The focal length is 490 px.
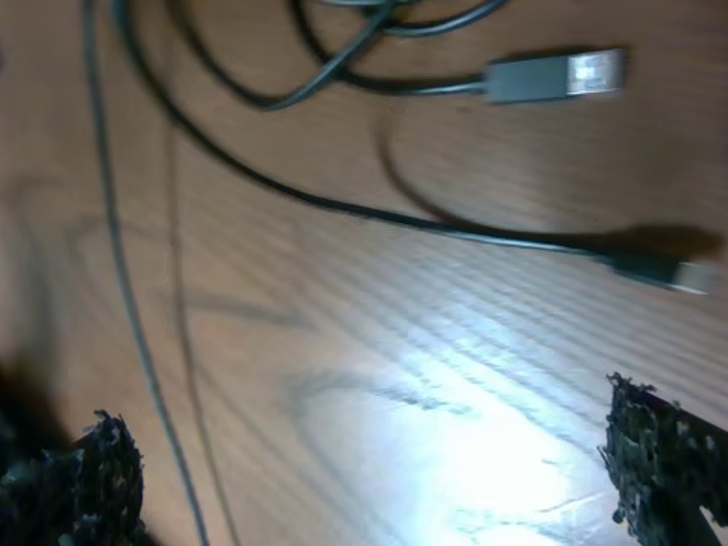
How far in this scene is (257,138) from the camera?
235mm

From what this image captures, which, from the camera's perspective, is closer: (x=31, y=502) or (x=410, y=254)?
(x=31, y=502)

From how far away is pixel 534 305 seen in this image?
17.7 centimetres

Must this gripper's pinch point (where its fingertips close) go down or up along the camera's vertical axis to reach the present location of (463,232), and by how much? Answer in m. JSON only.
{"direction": "up", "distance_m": 0.050}

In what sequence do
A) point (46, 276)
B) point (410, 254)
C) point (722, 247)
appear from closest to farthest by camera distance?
point (722, 247), point (410, 254), point (46, 276)

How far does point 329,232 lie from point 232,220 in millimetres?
61

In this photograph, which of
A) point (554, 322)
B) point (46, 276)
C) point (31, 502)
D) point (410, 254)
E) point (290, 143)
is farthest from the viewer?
point (46, 276)

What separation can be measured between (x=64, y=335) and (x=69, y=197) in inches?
4.05

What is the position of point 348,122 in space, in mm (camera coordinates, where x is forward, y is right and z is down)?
(208, -7, -64)

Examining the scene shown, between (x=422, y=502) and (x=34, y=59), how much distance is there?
14.64 inches

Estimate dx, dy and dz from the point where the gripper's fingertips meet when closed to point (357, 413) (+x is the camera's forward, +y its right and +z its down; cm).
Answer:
(12.9, -0.1, 2.9)

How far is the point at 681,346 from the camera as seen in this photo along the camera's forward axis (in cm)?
15.4

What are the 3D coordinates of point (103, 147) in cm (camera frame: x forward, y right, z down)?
(30.1, -16.2, -7.8)

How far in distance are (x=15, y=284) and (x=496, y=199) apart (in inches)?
15.32

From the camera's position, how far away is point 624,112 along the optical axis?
15.5cm

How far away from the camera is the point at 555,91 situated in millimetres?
161

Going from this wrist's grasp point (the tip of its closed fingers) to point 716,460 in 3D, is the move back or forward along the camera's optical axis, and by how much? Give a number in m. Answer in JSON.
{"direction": "back", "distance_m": 0.026}

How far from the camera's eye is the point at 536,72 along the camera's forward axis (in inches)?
6.41

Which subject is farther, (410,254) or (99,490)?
(410,254)

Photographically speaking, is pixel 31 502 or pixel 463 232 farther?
pixel 463 232

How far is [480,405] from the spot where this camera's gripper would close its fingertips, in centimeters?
10.9

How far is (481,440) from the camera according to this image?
0.634 ft

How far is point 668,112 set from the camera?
0.489 feet

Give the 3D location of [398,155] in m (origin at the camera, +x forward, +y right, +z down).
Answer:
(0.198, 0.014, -0.047)

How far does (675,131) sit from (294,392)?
18.8 centimetres

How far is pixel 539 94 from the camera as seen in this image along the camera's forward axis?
6.43 inches

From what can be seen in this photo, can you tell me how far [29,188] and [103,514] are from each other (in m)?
0.35
